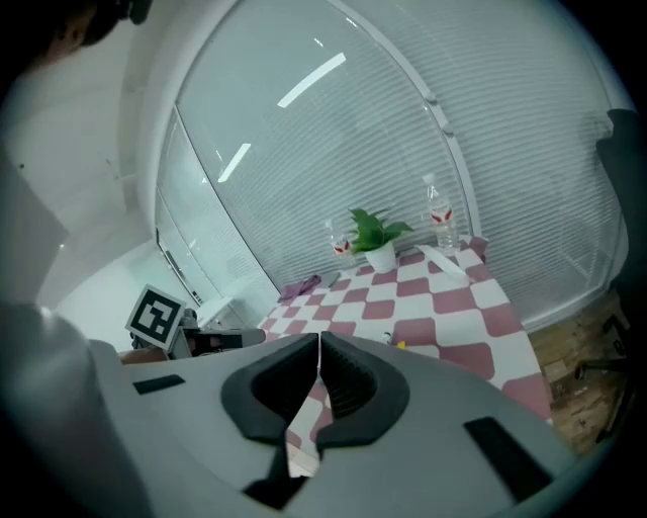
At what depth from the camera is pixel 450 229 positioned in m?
0.335

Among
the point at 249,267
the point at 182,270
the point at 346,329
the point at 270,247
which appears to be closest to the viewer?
the point at 346,329

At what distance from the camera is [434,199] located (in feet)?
1.086

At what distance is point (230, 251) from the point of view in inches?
41.10

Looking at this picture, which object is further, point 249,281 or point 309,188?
point 249,281

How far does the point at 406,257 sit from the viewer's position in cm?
49.8

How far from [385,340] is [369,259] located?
0.925 ft

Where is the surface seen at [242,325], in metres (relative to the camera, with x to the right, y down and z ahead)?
(-1.047, 0.897, 1.766)

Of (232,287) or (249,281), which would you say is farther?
(232,287)

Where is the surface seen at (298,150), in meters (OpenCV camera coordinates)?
(-0.094, -0.429, 0.538)

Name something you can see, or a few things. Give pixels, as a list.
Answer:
- yellow pen [401,345]

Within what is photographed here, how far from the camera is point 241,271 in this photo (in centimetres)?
112.0

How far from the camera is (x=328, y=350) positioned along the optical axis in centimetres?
9.0

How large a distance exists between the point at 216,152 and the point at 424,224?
1.117 metres

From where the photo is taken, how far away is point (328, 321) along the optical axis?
1.404 feet

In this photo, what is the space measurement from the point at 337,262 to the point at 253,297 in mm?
918

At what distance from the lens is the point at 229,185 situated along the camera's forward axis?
0.765 meters

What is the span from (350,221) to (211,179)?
91.8 cm
